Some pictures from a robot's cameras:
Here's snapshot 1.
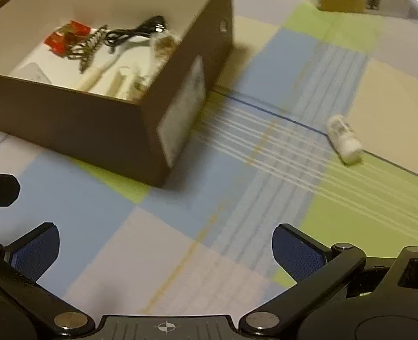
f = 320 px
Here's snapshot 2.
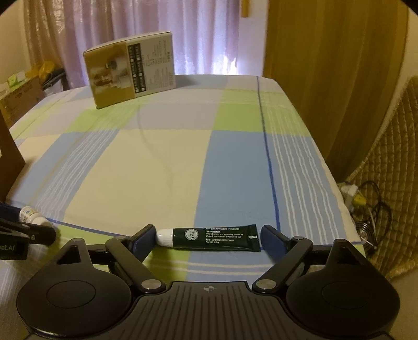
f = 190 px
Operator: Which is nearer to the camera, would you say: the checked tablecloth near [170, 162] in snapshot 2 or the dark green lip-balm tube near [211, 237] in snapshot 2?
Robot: dark green lip-balm tube
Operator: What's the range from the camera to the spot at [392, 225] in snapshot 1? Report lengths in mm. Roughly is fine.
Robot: 288
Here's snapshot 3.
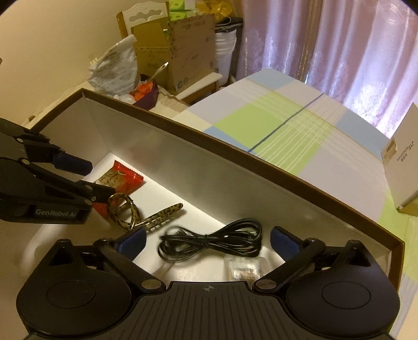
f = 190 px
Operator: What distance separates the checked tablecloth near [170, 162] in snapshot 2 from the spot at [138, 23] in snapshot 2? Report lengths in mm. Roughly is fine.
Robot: 1330
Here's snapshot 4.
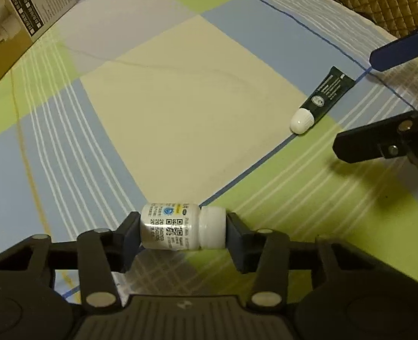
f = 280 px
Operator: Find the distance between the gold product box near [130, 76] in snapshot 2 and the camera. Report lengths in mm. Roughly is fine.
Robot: 337
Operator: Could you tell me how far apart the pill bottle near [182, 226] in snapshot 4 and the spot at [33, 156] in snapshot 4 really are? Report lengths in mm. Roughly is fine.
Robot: 155
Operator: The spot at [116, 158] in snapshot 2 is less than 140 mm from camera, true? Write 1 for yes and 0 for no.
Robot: 0
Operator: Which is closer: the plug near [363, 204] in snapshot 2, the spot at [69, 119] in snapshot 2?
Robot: spot at [69, 119] in snapshot 2
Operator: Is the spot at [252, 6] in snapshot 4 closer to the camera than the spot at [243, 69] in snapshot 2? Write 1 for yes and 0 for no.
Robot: 1
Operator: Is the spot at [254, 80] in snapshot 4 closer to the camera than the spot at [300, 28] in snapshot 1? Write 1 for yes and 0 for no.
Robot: 1
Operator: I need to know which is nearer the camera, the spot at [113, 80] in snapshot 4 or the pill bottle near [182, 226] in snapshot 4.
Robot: pill bottle near [182, 226] in snapshot 4
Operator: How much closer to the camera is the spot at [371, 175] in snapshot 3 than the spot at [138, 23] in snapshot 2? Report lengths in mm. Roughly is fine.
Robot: 695
